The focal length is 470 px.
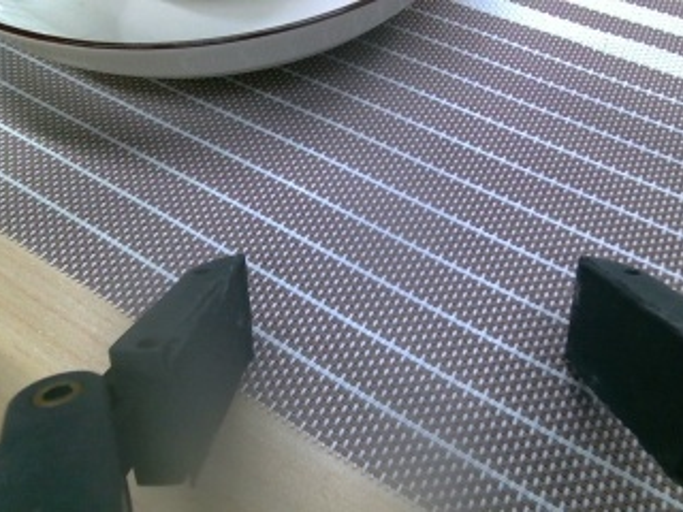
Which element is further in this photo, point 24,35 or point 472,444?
point 24,35

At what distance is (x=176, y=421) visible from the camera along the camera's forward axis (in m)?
0.063

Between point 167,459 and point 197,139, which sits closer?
point 167,459

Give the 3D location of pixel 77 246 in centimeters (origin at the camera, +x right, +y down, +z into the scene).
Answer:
(-6.8, -0.3, 12.4)

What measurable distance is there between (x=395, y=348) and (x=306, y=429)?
0.026 m

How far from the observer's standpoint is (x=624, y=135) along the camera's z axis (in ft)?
0.437

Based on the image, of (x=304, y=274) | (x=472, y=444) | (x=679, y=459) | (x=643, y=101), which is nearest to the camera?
(x=679, y=459)

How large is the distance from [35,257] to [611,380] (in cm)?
13.4

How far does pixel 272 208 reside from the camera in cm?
12.7

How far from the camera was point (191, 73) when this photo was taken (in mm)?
123

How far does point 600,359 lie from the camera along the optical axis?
79mm

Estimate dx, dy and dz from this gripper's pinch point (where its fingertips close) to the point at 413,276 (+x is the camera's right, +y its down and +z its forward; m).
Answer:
(0.002, -0.001, 0.003)

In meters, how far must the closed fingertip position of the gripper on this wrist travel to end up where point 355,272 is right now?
0.013

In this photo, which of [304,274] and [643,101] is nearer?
[304,274]

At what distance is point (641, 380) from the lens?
0.227ft

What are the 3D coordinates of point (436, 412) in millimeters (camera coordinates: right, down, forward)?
(20, 34, 98)

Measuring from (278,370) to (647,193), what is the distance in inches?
4.30

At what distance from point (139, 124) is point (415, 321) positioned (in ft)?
0.338

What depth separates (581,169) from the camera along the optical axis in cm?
12.8

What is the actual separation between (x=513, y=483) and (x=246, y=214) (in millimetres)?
90

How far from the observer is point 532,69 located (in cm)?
14.9

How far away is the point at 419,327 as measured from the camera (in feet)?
0.353

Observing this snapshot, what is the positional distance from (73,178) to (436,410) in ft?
0.383

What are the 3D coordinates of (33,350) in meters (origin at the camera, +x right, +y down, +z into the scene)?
(-0.070, 0.022, 0.110)

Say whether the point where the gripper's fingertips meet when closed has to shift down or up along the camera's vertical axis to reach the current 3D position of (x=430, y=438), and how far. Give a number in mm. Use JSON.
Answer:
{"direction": "down", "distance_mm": 32}

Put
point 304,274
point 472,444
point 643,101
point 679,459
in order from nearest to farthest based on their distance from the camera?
point 679,459, point 472,444, point 304,274, point 643,101

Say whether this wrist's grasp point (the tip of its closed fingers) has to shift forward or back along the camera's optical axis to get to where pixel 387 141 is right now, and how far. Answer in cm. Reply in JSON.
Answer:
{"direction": "forward", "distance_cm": 2.5}
